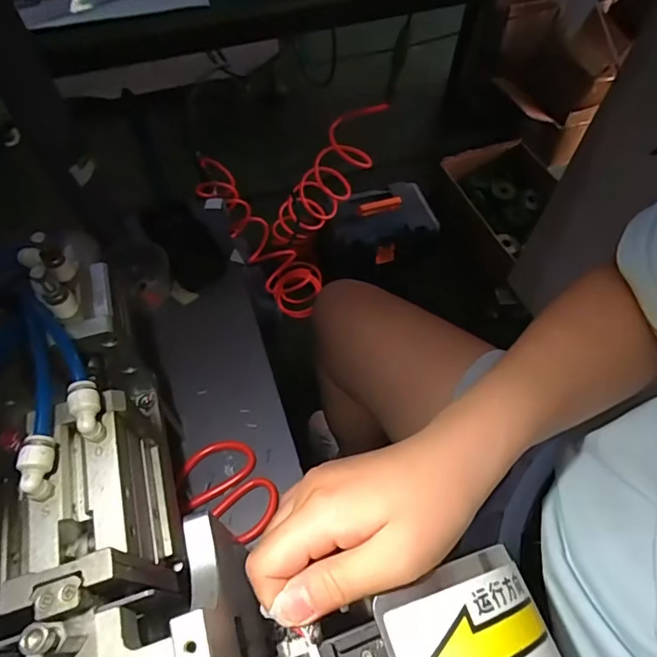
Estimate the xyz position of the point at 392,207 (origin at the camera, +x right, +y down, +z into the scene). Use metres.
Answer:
(0.168, -0.318, 1.261)

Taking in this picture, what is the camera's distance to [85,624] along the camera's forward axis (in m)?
0.183

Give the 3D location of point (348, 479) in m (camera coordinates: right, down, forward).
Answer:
(0.009, 0.070, 0.223)

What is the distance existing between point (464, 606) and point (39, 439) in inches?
7.88

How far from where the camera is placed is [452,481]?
228mm

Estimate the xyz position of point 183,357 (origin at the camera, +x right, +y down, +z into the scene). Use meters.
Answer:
(-0.134, 0.027, 0.440)

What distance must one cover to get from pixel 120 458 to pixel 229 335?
0.233 meters

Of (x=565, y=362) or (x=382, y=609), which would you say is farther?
(x=565, y=362)

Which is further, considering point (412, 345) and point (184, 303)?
point (412, 345)

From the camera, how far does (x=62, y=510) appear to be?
8.38 inches

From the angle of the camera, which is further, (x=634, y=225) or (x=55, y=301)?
(x=634, y=225)

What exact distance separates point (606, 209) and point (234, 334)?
28.70 inches

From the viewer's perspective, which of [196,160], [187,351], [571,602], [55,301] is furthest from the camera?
[196,160]

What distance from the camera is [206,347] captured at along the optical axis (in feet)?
1.469

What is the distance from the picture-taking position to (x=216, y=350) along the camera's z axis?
44.6 centimetres

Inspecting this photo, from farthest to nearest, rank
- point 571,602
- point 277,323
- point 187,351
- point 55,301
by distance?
point 277,323
point 187,351
point 571,602
point 55,301

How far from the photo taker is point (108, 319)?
275mm

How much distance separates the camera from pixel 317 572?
21.1cm

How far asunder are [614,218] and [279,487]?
30.36 inches

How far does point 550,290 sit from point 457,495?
89.7cm

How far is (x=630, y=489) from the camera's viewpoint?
0.289 metres

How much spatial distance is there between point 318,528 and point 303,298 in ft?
3.253

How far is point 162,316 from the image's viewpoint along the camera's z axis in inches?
18.09
